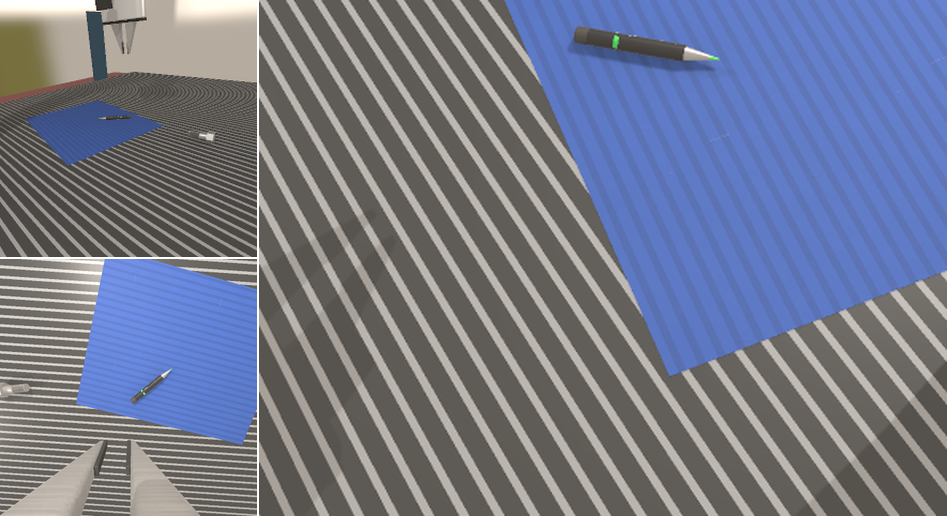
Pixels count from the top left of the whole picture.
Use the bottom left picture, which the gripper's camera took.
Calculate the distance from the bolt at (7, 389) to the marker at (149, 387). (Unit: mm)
265 millimeters
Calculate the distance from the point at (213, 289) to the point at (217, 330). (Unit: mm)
72 millimeters
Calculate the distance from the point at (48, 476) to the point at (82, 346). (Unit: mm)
295 millimeters
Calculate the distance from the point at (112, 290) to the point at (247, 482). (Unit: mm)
486 millimeters
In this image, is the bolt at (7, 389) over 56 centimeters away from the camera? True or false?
False
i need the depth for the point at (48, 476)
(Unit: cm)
32.8 centimeters
